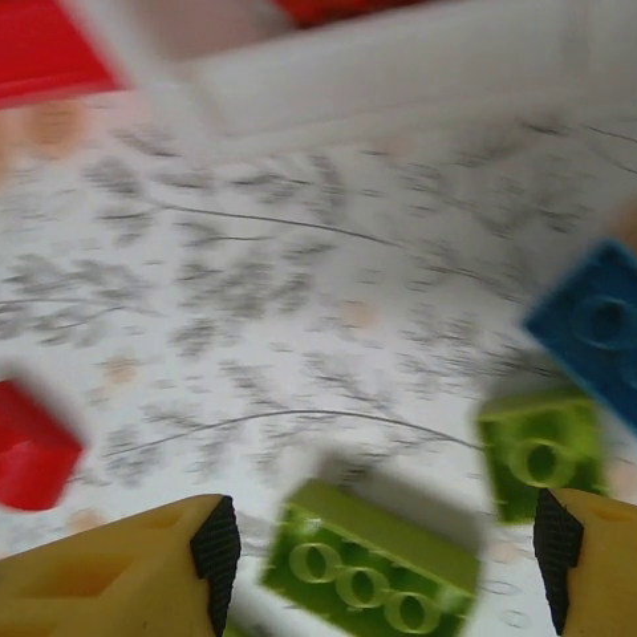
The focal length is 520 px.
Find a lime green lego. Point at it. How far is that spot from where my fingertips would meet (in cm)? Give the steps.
Where the fingertips would meet: pixel (386, 515), depth ≈ 9.3 cm
Lime green lego: pixel (376, 564), depth ≈ 15.3 cm
Forward = object depth - fingertip depth = 15.3 - 9.3 = 6.0 cm
Right of the fingertips ≈ -0.2 cm
Down from the fingertips ≈ 3.8 cm
Distance = sqrt(forward^2 + right^2 + down^2) = sqrt(6.0^2 + (-0.2)^2 + 3.8^2) = 7.1 cm
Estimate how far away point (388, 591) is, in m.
0.153
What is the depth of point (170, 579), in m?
0.067
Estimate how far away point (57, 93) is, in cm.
15.9
